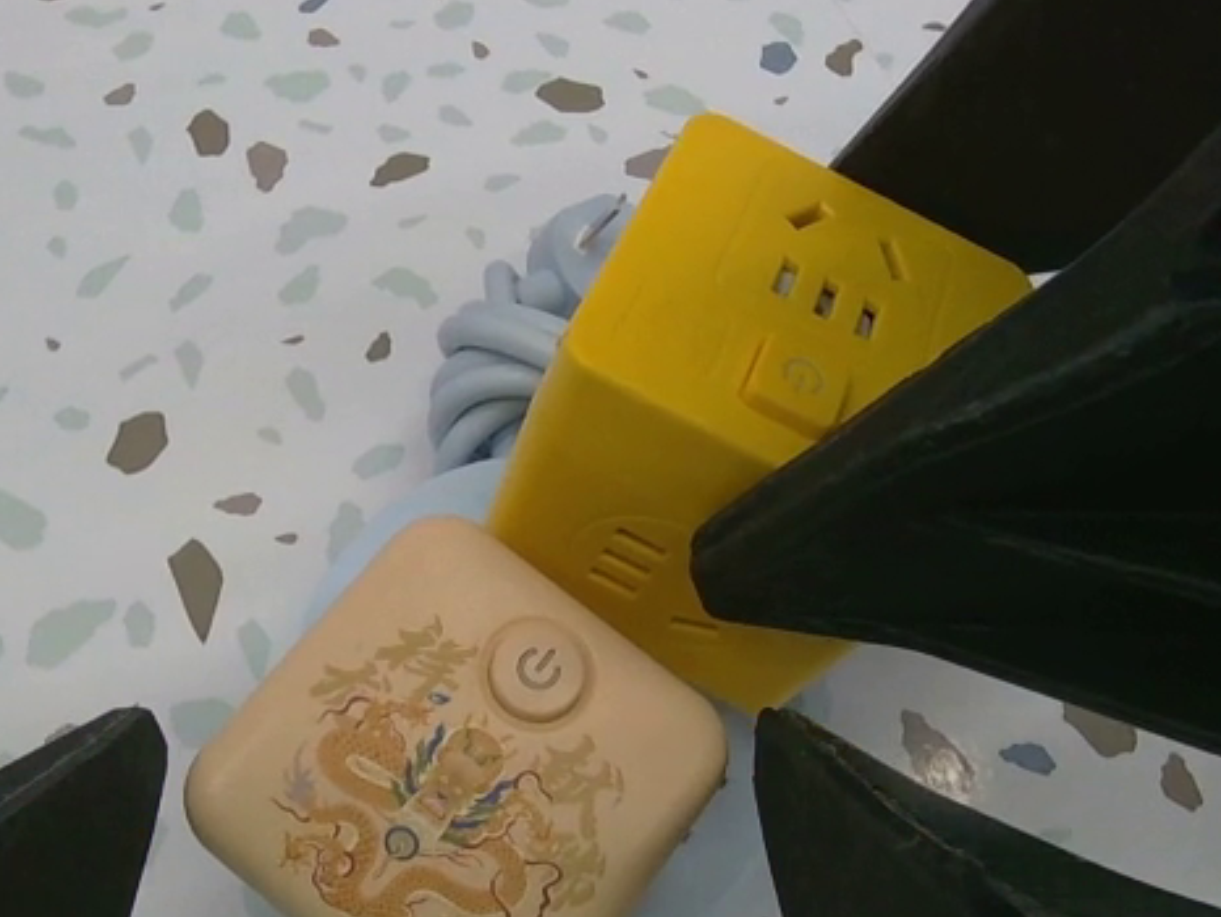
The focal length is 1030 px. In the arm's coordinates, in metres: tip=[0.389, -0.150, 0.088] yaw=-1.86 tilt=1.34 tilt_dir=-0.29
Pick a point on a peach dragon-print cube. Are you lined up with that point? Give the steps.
Peach dragon-print cube: pixel (459, 831)
Where the gripper would land, going straight down: (455, 732)
Error right in the picture: about 0.001 m
Error up in the picture: about -0.018 m
Picture right, in the arm's axes = (cos(yaw), sin(yaw)) = (cos(-1.86), sin(-1.86)) = (-0.285, -0.958)
Picture up, in the arm's axes = (-sin(yaw), cos(yaw)) = (0.958, -0.285)
Move = error right * picture right + error up * picture up = 0.001 * (-0.285, -0.958) + (-0.018) * (0.958, -0.285) = (-0.018, 0.004) m
Goal = tip + move = (0.389, -0.150) + (-0.018, 0.004) = (0.371, -0.146) m
Length of the move = sqrt((-0.018)^2 + 0.004^2) = 0.018 m
Lined up (within 0.02 m)? 0.018 < 0.02, so yes
